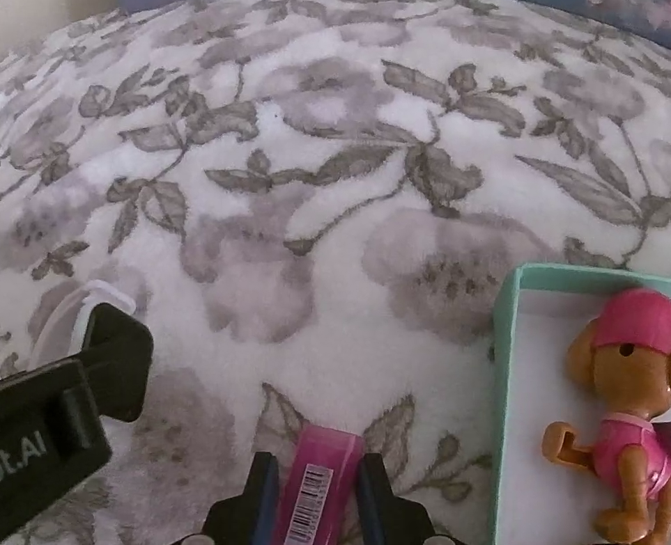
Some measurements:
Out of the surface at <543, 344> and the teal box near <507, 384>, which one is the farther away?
the surface at <543, 344>
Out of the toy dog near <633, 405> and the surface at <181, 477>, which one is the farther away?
the surface at <181, 477>
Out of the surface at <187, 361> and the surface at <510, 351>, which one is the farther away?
the surface at <187, 361>
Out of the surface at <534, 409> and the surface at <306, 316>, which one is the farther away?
the surface at <306, 316>
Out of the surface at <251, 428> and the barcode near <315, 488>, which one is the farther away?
the surface at <251, 428>
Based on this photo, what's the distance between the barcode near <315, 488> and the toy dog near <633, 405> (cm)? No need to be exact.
10 centimeters
